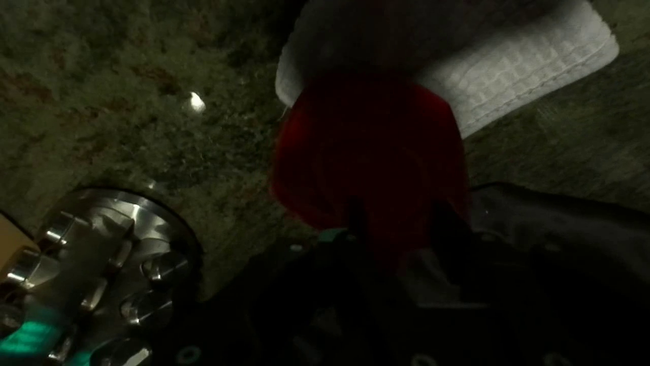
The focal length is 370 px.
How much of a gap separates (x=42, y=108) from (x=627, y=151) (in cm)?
63.8

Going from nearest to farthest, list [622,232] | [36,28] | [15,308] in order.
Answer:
[15,308]
[36,28]
[622,232]

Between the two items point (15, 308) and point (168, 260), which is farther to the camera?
point (168, 260)

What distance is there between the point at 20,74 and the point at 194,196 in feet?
0.69

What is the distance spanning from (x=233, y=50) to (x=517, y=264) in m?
0.33

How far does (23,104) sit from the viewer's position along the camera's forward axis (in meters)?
0.39

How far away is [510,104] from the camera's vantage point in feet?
1.10

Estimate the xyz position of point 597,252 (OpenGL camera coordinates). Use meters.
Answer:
(0.309, -0.079, -0.427)

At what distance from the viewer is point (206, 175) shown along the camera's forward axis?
0.45 metres

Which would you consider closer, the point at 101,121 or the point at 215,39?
the point at 215,39

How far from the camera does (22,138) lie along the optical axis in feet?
1.38

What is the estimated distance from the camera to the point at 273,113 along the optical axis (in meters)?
0.40

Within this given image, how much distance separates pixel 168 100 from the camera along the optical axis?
390mm

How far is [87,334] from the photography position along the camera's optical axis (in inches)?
14.38

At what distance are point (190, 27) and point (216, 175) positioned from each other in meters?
0.17

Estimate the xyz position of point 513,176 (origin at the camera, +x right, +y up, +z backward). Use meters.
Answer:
(0.219, 0.009, -0.441)

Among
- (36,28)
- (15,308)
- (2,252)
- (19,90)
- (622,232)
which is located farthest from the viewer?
(2,252)

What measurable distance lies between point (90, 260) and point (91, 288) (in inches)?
1.22

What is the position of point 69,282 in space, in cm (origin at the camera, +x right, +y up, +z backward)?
(-25.5, -9.7, -36.8)

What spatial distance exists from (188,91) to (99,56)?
8.5 cm

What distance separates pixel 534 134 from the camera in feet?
1.33

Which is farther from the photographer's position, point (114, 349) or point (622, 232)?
point (622, 232)

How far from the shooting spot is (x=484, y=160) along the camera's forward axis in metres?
0.43
